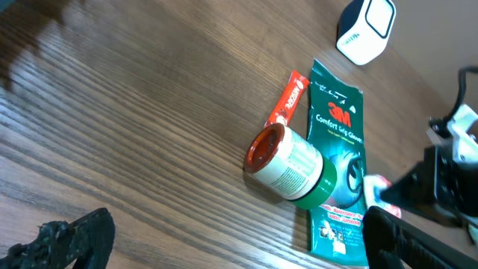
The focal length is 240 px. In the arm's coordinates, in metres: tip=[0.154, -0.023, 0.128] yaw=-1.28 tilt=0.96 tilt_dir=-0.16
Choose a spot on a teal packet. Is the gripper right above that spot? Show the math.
Teal packet: pixel (336, 113)
Spot straight below the gripper: (151, 224)
Error right in the picture ≈ 0.263 m
Error up in the picture ≈ 0.173 m
Picture right, in the arm's axes = (cos(yaw), sin(yaw)) = (cos(-1.28), sin(-1.28)) = (0.287, -0.958)
Picture up, in the arm's axes = (-sin(yaw), cos(yaw)) = (0.958, 0.287)
Move = error right * picture right + error up * picture up = 0.263 * (0.287, -0.958) + 0.173 * (0.958, 0.287) = (0.241, -0.202) m
New position = tip + move = (0.154, -0.023) + (0.241, -0.202) = (0.395, -0.225) m
Length of the move = sqrt(0.241^2 + (-0.202)^2) = 0.314 m
Lined up (within 0.02 m)? 0.314 >= 0.02, so no
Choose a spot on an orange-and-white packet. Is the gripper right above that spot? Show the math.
Orange-and-white packet: pixel (282, 112)
Spot straight below the gripper: (151, 224)
Error right in the picture ≈ 0.151 m
Error up in the picture ≈ 0.146 m
Picture right, in the arm's axes = (cos(yaw), sin(yaw)) = (cos(-1.28), sin(-1.28)) = (0.287, -0.958)
Picture up, in the arm's axes = (-sin(yaw), cos(yaw)) = (0.958, 0.287)
Move = error right * picture right + error up * picture up = 0.151 * (0.287, -0.958) + 0.146 * (0.958, 0.287) = (0.183, -0.103) m
New position = tip + move = (0.154, -0.023) + (0.183, -0.103) = (0.337, -0.126) m
Length of the move = sqrt(0.183^2 + (-0.103)^2) = 0.210 m
Lined up (within 0.02 m)? 0.210 >= 0.02, so no
